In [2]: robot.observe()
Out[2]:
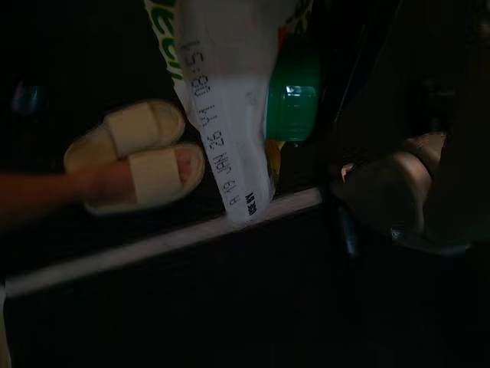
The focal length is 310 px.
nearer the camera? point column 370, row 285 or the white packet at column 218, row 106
white packet at column 218, row 106
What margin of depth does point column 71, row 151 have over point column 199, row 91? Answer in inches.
16.9
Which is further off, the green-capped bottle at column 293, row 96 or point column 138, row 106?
point column 138, row 106
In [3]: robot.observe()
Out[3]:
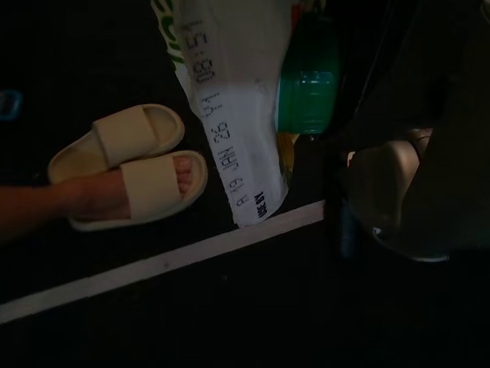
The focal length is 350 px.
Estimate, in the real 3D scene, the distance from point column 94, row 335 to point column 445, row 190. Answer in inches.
21.6
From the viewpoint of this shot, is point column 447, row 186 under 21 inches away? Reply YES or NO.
YES
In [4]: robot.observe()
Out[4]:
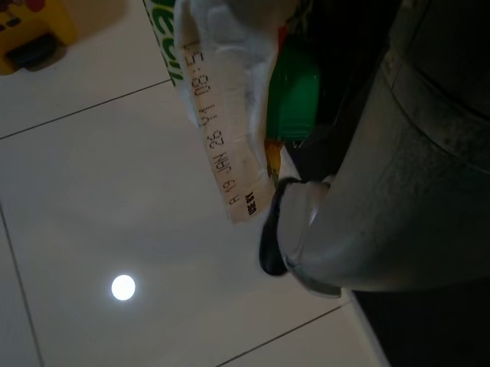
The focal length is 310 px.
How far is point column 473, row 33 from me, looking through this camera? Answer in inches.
3.4
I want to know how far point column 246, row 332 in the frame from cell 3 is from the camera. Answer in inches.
21.5
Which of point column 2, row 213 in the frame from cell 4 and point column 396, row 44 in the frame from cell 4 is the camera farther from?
point column 2, row 213 in the frame from cell 4
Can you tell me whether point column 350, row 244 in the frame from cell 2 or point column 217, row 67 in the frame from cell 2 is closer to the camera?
point column 217, row 67 in the frame from cell 2
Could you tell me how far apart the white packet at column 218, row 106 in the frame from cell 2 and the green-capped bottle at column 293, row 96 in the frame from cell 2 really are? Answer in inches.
0.8
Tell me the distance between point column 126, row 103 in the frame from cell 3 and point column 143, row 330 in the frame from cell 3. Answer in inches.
14.1
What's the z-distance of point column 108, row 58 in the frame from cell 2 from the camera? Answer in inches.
21.4
